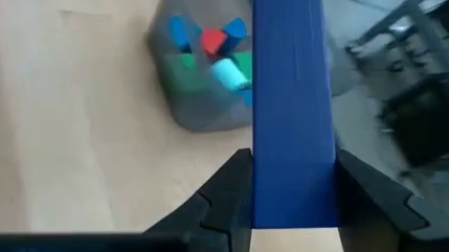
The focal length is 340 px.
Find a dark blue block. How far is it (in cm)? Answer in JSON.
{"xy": [294, 145], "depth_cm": 9.9}
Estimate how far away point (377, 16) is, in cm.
339.5
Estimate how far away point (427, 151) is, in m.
2.17
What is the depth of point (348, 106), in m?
2.16
